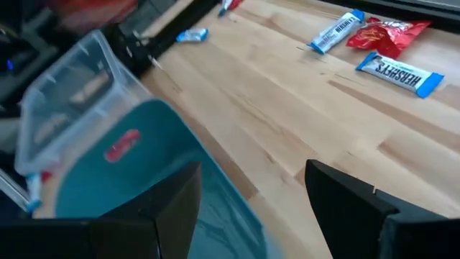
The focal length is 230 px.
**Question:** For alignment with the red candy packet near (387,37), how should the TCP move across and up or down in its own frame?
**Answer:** The sideways and vertical offset from the gripper's axis to the red candy packet near (387,37) is 19.6 cm right and 6.3 cm up.

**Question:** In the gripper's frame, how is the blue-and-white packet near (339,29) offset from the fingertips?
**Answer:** Move 15.2 cm right, 7.4 cm up and 29.6 cm forward.

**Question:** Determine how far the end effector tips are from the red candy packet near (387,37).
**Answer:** 31.9 cm from the fingertips.

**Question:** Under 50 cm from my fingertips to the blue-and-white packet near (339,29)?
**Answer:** Yes

